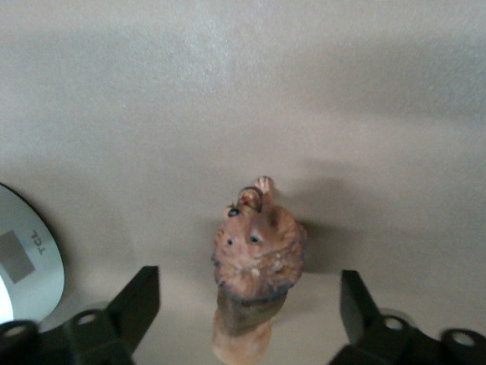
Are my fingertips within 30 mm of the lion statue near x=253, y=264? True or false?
False.
